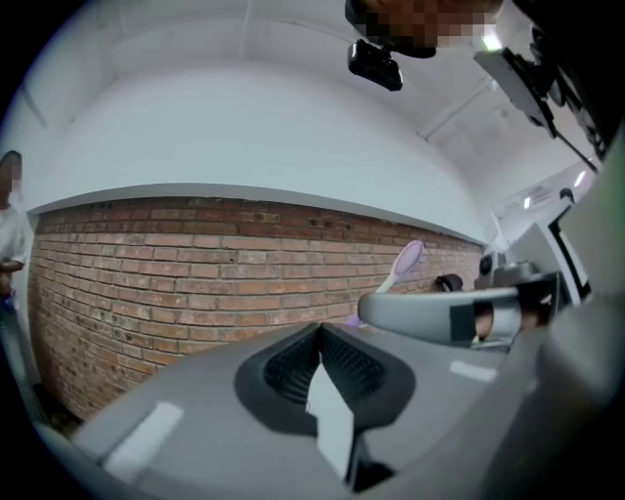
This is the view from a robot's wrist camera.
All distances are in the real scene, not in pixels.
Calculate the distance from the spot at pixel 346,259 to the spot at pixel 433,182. The Euclidean distance from the spot at pixel 346,259 to the spot at pixel 433,182 measures 1.143m.
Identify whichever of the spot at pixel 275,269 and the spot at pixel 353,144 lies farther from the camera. Looking at the spot at pixel 275,269 and the spot at pixel 353,144, the one further back is the spot at pixel 353,144.
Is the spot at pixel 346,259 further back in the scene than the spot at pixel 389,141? Nope
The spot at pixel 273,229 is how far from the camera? From the viewpoint of this photo, the spot at pixel 273,229 is 0.592m away.
